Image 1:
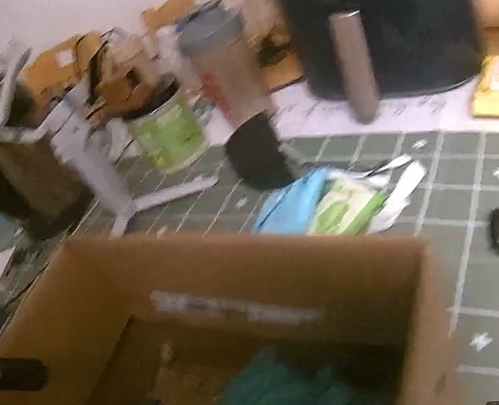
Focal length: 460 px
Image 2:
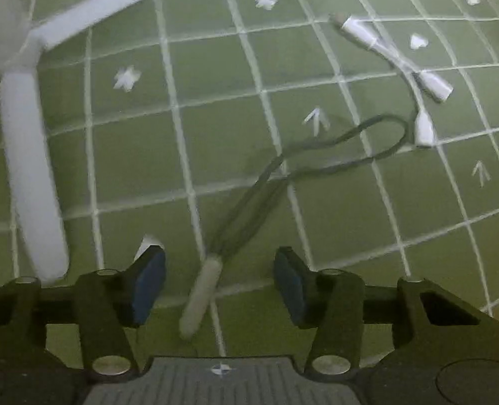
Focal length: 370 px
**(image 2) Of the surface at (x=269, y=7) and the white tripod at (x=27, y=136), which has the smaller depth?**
the white tripod at (x=27, y=136)

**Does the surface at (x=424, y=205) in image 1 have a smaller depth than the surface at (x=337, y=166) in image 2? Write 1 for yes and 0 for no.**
0

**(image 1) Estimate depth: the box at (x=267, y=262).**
251 millimeters

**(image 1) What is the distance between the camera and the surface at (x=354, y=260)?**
222 millimeters

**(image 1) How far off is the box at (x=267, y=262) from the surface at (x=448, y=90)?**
439 millimeters

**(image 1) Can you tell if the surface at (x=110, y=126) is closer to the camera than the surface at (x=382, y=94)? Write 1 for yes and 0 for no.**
0

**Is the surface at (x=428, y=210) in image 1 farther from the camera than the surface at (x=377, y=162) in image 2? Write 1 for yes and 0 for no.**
1

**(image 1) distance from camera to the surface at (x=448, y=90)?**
568 millimeters

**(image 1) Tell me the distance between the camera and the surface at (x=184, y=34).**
581 millimeters

